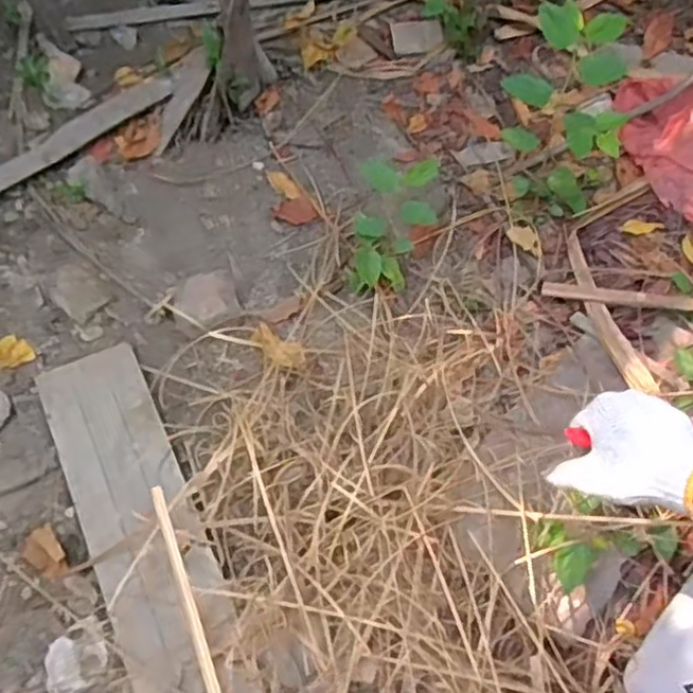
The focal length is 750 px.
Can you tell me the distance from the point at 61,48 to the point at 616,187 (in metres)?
0.837

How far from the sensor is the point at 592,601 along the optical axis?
30.08 inches

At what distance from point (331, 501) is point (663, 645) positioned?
0.360 metres

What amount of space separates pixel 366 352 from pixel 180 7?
2.305 ft

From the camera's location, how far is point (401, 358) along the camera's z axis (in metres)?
0.905

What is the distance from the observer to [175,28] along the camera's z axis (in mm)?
1236

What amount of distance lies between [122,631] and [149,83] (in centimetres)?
75.1

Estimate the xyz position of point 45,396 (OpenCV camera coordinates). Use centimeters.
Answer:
(-33.2, 5.7, 92.8)

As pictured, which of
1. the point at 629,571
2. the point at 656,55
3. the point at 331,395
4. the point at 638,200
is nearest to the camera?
the point at 629,571

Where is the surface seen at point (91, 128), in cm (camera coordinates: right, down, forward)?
(-33.7, -29.9, 110.3)

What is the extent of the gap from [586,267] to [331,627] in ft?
1.826

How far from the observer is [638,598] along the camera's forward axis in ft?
2.499

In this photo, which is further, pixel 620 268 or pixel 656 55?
pixel 656 55

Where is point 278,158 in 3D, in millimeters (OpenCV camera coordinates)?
(-91, -275, 1125)

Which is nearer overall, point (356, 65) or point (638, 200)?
point (638, 200)

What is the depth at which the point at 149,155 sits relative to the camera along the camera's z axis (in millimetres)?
1120

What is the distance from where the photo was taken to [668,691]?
2.148 ft

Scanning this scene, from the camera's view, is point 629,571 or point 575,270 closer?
point 629,571

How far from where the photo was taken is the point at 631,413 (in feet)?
1.793

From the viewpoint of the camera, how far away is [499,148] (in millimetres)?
1117

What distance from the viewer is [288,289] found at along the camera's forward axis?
39.57 inches

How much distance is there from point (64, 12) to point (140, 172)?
12.29 inches

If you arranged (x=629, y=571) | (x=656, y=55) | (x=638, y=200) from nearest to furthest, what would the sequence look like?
(x=629, y=571) < (x=638, y=200) < (x=656, y=55)
